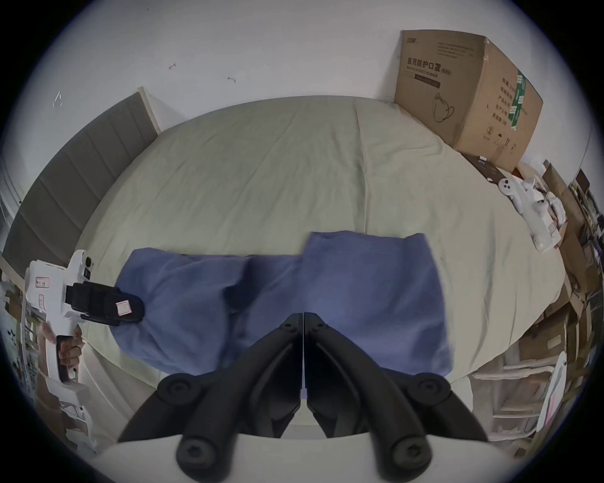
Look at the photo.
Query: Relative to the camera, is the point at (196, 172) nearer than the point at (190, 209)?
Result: No.
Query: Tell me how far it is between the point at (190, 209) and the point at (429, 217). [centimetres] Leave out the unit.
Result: 44.8
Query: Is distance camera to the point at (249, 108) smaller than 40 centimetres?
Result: No.
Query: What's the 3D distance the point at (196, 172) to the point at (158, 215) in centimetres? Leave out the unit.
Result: 14.6
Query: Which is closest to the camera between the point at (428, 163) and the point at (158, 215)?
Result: point at (158, 215)
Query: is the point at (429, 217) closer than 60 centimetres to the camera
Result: Yes.
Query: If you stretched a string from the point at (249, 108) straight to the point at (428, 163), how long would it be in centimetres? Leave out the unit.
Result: 78.8
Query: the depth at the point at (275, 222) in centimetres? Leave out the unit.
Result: 27.1
